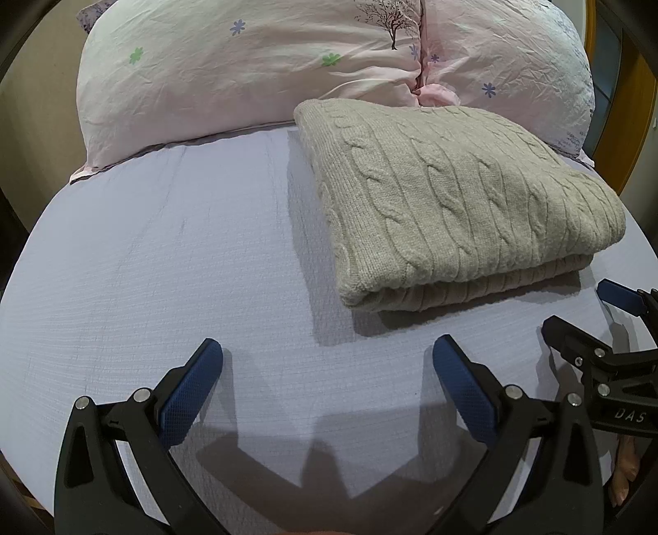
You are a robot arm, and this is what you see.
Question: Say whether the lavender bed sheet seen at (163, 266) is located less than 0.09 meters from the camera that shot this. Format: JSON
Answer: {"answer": false}

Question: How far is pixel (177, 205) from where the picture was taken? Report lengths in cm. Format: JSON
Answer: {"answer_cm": 17.3}

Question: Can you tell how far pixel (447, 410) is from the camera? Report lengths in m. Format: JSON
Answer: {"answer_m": 0.094}

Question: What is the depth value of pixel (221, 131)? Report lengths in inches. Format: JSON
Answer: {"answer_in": 9.4}

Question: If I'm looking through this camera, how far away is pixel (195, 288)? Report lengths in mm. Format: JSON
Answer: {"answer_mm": 130}

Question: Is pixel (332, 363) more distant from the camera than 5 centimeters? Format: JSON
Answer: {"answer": true}

